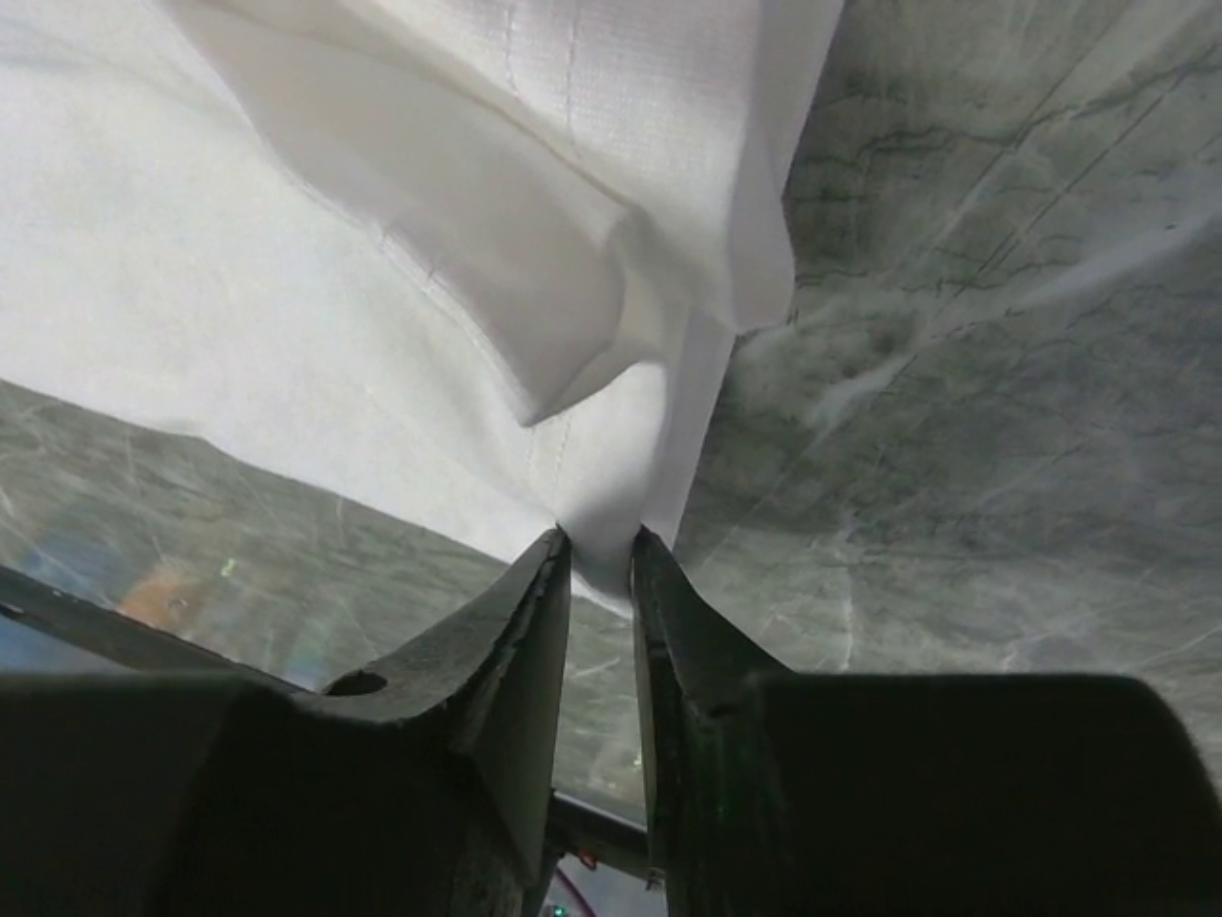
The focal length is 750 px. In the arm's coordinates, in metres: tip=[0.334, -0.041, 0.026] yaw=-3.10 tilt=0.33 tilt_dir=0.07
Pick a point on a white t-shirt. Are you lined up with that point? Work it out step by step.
White t-shirt: pixel (382, 230)
Going straight down, the gripper lands at: (599, 547)
Gap right in the image ≈ -0.012 m
Gap up in the image ≈ 0.084 m
Image right, in the arm's axes = (cos(yaw), sin(yaw)) = (cos(-3.10), sin(-3.10)) = (-0.999, -0.042)
Image up, in the arm's axes = (-sin(yaw), cos(yaw)) = (0.042, -0.999)
Move = gap right × image right + gap up × image up = -0.012 × (-0.999, -0.042) + 0.084 × (0.042, -0.999) = (0.016, -0.083) m
Goal = tip + move = (0.334, -0.041) + (0.016, -0.083) = (0.350, -0.124) m
Length of the move = √(0.016² + (-0.083)²) = 0.085 m
Lined up (within 0.02 m)? 0.085 ≥ 0.02, so no
